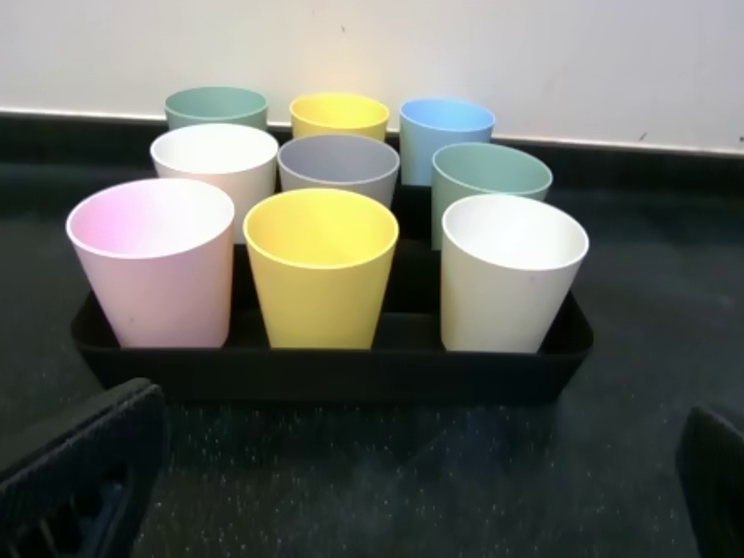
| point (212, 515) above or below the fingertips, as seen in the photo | below |
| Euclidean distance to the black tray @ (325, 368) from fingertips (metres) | 0.191 |
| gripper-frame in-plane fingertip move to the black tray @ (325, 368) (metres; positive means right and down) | -0.046, 0.103 |
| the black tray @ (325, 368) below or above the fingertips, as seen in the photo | above |
